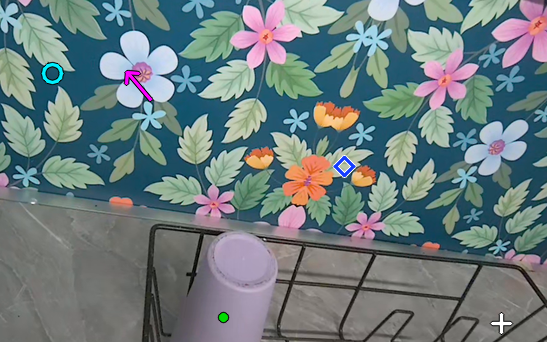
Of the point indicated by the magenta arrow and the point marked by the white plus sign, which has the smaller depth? the point indicated by the magenta arrow
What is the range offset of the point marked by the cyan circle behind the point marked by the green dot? about 11.5 cm
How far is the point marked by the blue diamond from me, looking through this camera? about 59.8 cm
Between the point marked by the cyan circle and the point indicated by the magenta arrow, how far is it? about 8.5 cm
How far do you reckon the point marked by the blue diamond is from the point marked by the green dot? about 32.0 cm
